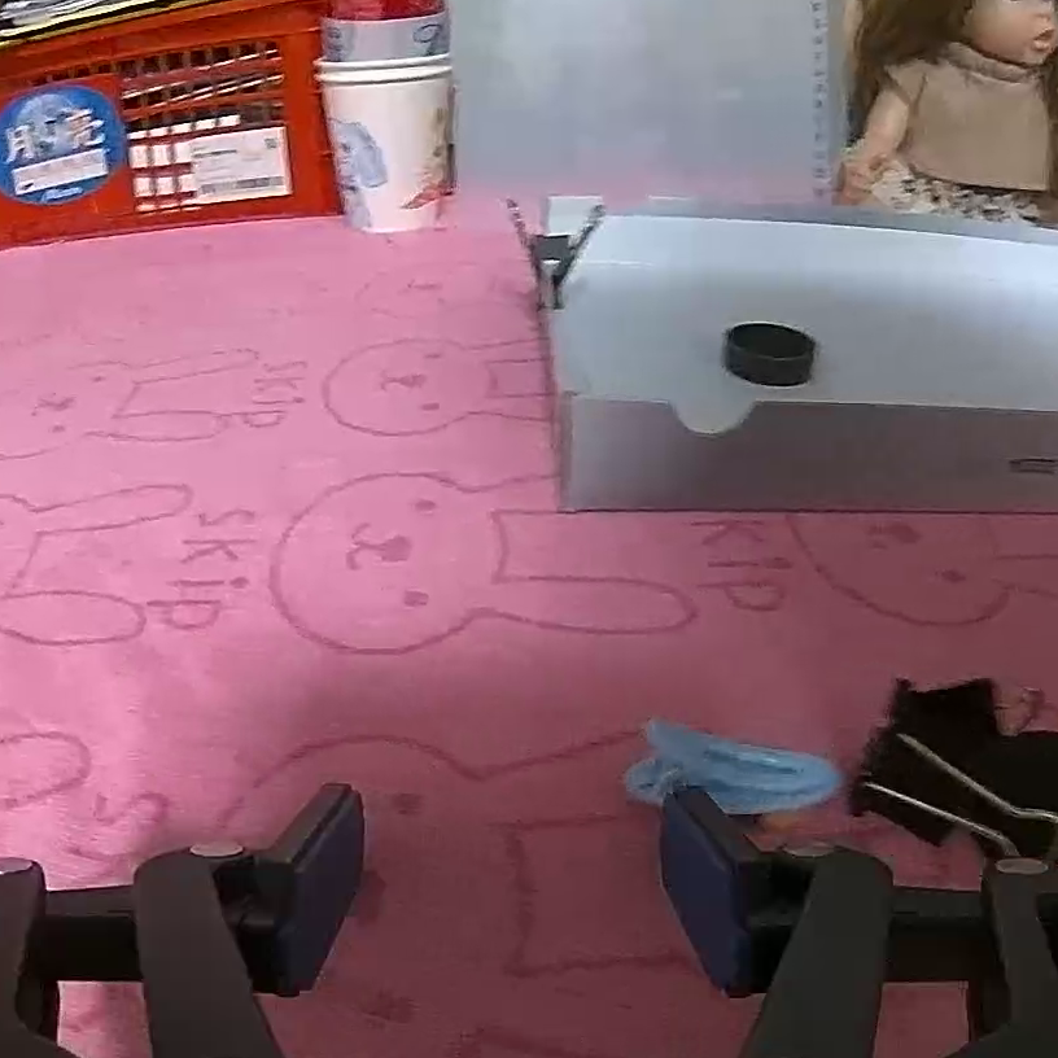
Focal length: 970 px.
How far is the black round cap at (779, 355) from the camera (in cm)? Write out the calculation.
Actual size ≈ 3.1 cm
Edge pixels: (725, 349), (813, 359)
Size in the image = √((813 − 725)² + (359 − 349)²) = 89 px
Depth = focal length × actual size / size in the image = 970 × 3.1 / 89 = 33.8 cm
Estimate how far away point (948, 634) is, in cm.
22.1
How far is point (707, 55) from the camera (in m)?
0.482
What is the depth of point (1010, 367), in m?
0.348
